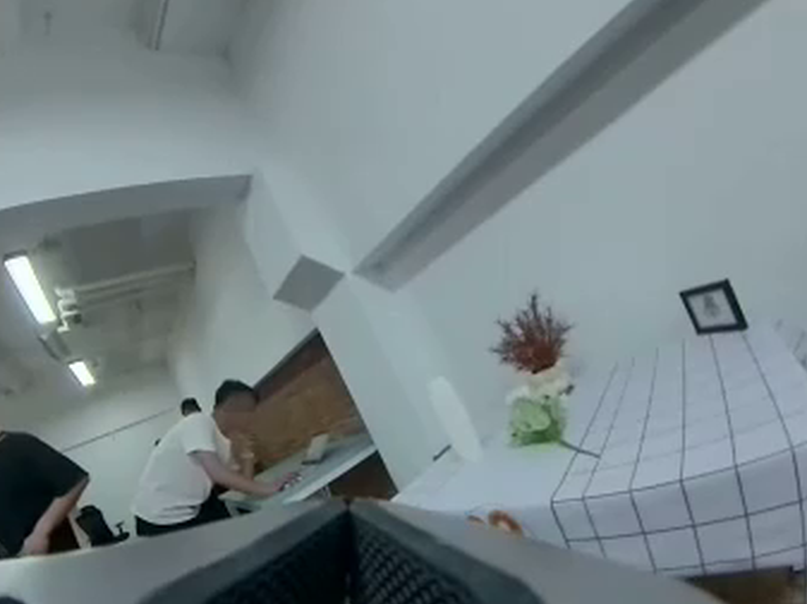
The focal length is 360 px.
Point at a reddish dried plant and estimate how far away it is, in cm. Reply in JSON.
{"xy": [532, 339], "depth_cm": 90.0}
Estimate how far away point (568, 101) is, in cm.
85.4
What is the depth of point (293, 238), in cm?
149.3
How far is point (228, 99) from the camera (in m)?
1.793
